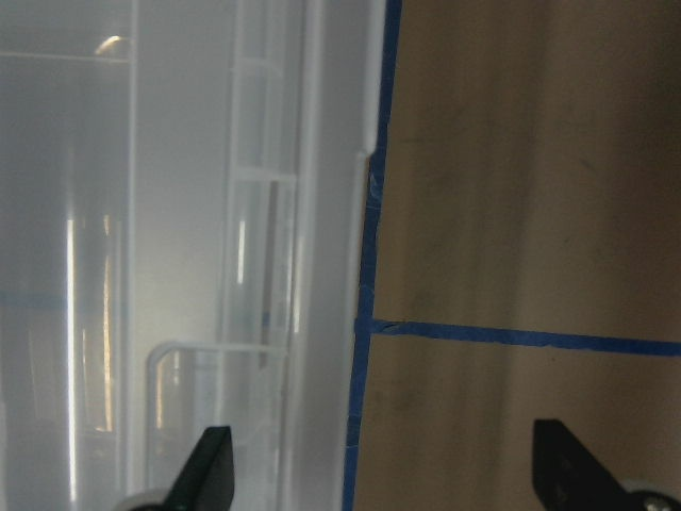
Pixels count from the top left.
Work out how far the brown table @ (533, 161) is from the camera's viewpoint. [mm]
306 mm

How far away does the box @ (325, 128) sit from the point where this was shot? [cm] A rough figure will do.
27 cm

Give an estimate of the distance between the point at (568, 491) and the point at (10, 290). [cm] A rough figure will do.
30 cm

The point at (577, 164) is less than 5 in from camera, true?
no

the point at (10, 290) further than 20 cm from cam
yes

